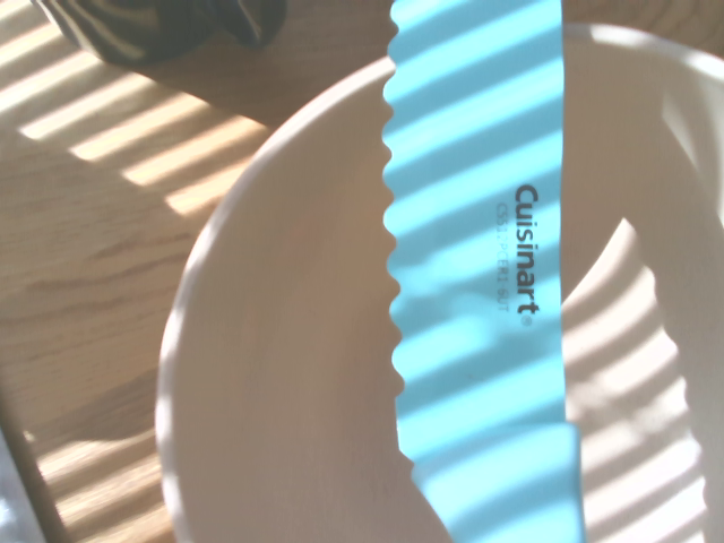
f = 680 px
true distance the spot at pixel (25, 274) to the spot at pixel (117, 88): 8.2 centimeters
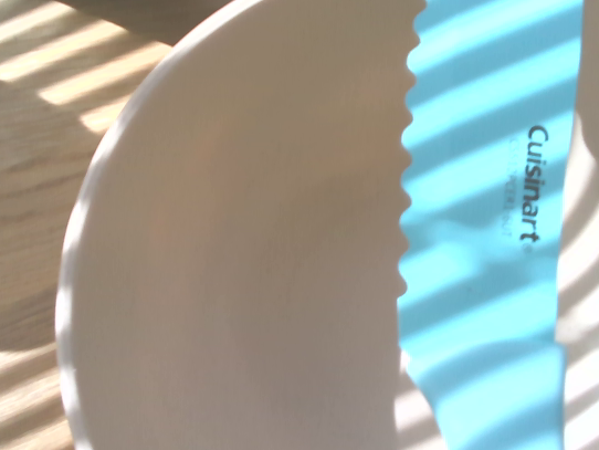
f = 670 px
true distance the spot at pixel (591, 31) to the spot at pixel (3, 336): 22.5 centimeters
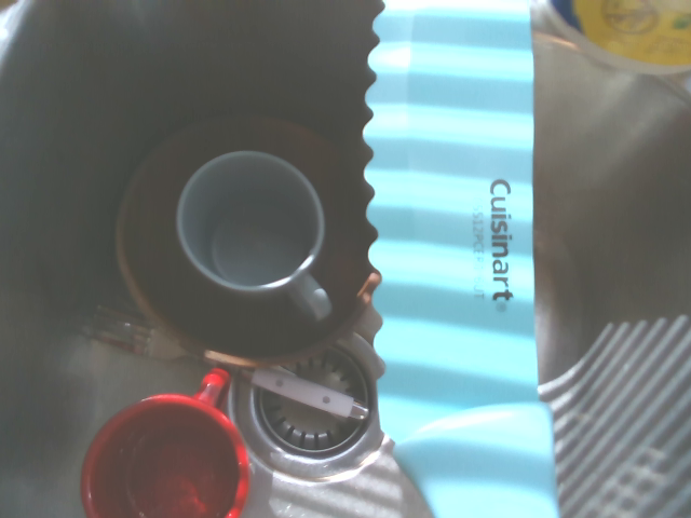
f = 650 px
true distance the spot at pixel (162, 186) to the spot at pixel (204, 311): 9.1 centimeters
